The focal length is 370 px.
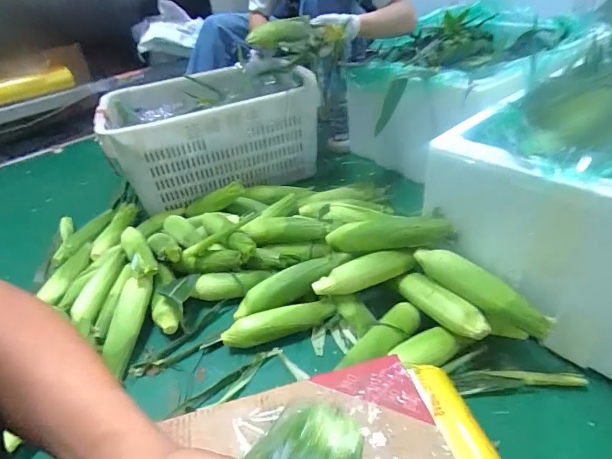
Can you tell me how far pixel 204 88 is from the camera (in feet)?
3.67

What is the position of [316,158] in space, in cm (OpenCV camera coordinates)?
(3.5, -25.3, 129.9)

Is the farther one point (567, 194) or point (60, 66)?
point (60, 66)

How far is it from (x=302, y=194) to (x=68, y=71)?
55.27 inches

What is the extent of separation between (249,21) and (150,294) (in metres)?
1.07

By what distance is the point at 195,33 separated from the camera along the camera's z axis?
1783mm

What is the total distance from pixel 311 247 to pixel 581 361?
0.49 meters

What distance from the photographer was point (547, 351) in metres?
0.62

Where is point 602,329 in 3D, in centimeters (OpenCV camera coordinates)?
(40.9, 13.8, 52.8)

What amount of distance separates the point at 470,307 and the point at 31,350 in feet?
1.92

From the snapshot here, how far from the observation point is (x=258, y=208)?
97.8 centimetres

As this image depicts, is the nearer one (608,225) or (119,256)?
(608,225)

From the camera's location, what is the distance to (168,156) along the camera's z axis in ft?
3.11

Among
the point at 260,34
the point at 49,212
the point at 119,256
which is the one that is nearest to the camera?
the point at 119,256

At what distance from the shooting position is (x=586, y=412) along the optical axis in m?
0.55

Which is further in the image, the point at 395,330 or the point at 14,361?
the point at 395,330

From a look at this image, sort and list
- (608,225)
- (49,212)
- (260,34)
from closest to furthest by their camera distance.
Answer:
1. (608,225)
2. (260,34)
3. (49,212)

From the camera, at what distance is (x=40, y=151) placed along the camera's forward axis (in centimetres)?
157.6

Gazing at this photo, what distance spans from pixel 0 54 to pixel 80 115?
1.127ft

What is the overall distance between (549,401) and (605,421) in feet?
0.22

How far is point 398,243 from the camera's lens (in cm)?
68.2

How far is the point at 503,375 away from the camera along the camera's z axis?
59.3cm

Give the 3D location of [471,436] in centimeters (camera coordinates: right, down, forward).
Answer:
(20.1, 25.2, 45.8)
